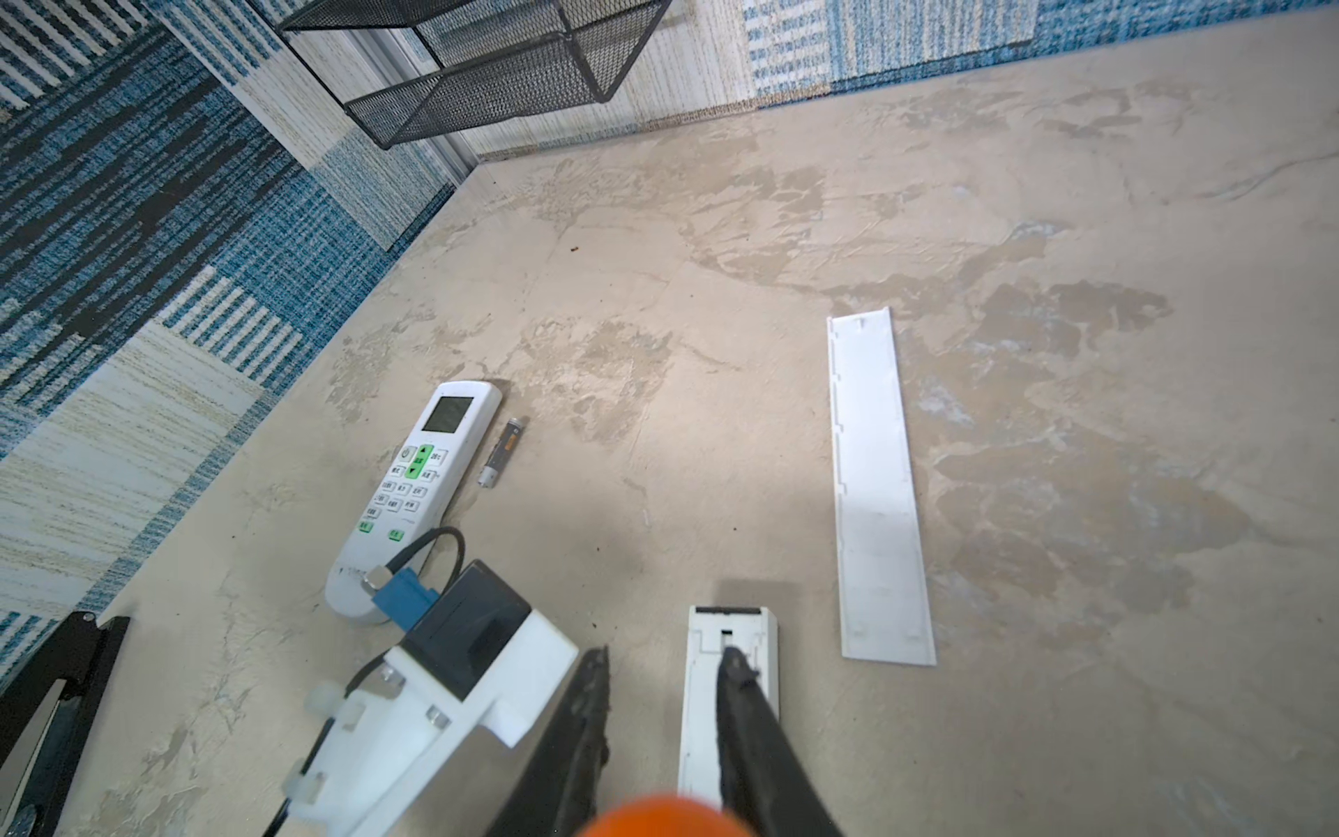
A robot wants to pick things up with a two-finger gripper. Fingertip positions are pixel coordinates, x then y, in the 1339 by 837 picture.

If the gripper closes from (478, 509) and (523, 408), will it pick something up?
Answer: Yes

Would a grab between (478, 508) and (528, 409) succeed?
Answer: Yes

